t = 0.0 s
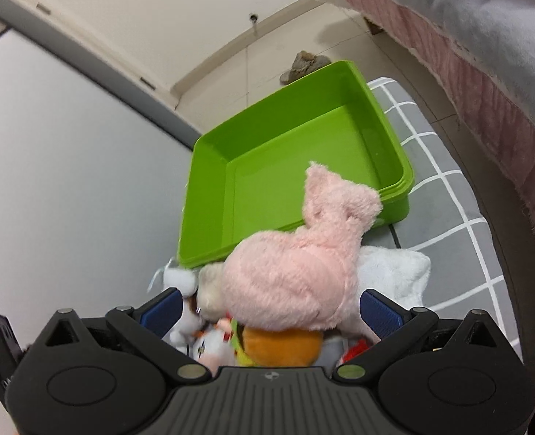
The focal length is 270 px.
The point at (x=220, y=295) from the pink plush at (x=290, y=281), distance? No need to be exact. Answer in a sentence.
As the crow flies, the point at (x=220, y=295) to the pink plush at (x=290, y=281) is 114 millimetres.

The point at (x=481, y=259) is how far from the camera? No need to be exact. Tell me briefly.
The depth of the point at (x=481, y=259) is 176 millimetres.

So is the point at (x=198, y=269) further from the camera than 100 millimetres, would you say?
Yes.

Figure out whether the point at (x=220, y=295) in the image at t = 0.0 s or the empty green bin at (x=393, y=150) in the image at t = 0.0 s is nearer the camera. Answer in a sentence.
For the empty green bin at (x=393, y=150) in the image at t = 0.0 s versus the point at (x=220, y=295) in the image at t = 0.0 s, closer to the camera is the empty green bin at (x=393, y=150) in the image at t = 0.0 s.

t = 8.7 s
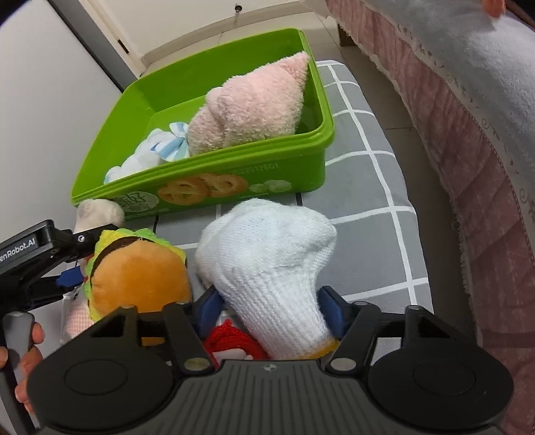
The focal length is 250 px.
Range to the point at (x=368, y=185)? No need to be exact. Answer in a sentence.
From the viewpoint of this photo, the point at (x=368, y=185) is 182 millimetres away.

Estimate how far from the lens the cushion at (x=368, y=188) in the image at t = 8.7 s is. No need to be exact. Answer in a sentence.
The picture puts the cushion at (x=368, y=188) in the image at t = 8.7 s at a depth of 182 millimetres.

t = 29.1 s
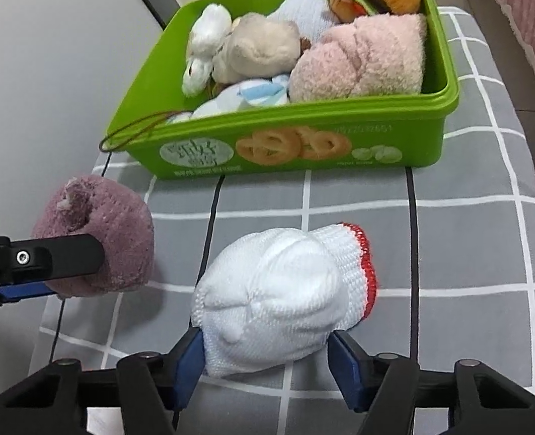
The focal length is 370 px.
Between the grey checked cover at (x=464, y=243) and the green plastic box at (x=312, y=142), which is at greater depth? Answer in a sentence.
Seen from the camera, of the grey checked cover at (x=464, y=243) and the green plastic box at (x=312, y=142) the further one is the green plastic box.

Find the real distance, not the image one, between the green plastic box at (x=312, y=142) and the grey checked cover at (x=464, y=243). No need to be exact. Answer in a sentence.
The distance separating the green plastic box at (x=312, y=142) and the grey checked cover at (x=464, y=243) is roughly 112 millimetres.

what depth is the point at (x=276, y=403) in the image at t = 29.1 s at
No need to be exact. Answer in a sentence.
The camera is separated from the point at (x=276, y=403) in the image at t = 29.1 s by 191 millimetres.

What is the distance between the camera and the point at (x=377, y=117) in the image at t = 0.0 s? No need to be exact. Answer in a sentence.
The point at (x=377, y=117) in the image at t = 0.0 s is at a depth of 228 millimetres.

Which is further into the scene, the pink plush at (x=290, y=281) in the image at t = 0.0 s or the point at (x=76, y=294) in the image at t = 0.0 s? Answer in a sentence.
Ranking the pink plush at (x=290, y=281) in the image at t = 0.0 s and the point at (x=76, y=294) in the image at t = 0.0 s by depth, the farther comes out as the point at (x=76, y=294) in the image at t = 0.0 s.

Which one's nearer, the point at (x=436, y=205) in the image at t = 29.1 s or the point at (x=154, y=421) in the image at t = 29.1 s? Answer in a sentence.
In the depth comparison of the point at (x=436, y=205) in the image at t = 29.1 s and the point at (x=154, y=421) in the image at t = 29.1 s, the closer one is the point at (x=154, y=421) in the image at t = 29.1 s.

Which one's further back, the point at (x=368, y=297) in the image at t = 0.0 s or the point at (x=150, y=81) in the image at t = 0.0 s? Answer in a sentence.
Between the point at (x=368, y=297) in the image at t = 0.0 s and the point at (x=150, y=81) in the image at t = 0.0 s, the object deeper in the scene is the point at (x=150, y=81) in the image at t = 0.0 s.

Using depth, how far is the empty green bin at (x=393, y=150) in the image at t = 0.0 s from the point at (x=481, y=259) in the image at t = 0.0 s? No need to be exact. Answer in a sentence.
The direct distance between the empty green bin at (x=393, y=150) in the image at t = 0.0 s and the point at (x=481, y=259) in the image at t = 0.0 s works out to 124 millimetres.

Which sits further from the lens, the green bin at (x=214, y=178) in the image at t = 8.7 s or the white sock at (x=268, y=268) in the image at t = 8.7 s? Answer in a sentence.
Between the white sock at (x=268, y=268) in the image at t = 8.7 s and the green bin at (x=214, y=178) in the image at t = 8.7 s, the more distant from the lens is the green bin.

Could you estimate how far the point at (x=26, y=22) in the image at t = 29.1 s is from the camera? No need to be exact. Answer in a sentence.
The range from the camera to the point at (x=26, y=22) in the image at t = 29.1 s is 385 millimetres.

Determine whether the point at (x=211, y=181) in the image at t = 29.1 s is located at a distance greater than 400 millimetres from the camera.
No.

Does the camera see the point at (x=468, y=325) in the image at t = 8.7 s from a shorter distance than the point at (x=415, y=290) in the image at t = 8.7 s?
No.

